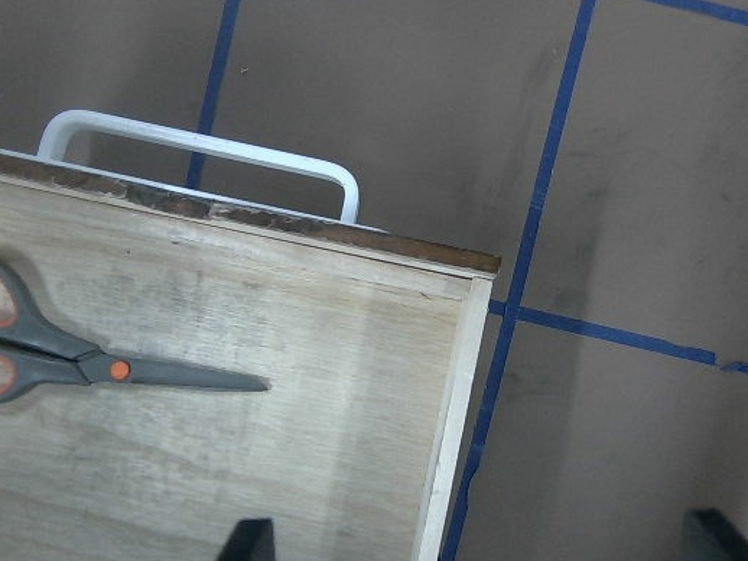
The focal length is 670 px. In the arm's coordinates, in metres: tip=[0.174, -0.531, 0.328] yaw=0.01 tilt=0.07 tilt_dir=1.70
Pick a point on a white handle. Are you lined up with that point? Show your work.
White handle: at (72, 122)
Spot straight below the gripper: (453, 390)
Gap right in the image ≈ -0.200 m
Gap up in the image ≈ 0.142 m
Image right, in the arm's axes = (cos(yaw), sin(yaw)) = (cos(0.01), sin(0.01)) = (1.000, 0.010)
Image up, in the arm's axes = (-sin(yaw), cos(yaw)) = (-0.010, 1.000)
Move = gap right * image right + gap up * image up = -0.200 * (1.000, 0.010) + 0.142 * (-0.010, 1.000) = (-0.201, 0.140) m
Goal = tip + move = (0.174, -0.531) + (-0.201, 0.140) = (-0.027, -0.391) m
Length of the move = sqrt((-0.201)^2 + 0.140^2) = 0.245 m
Lined up (within 0.02 m)? 0.245 >= 0.02, so no
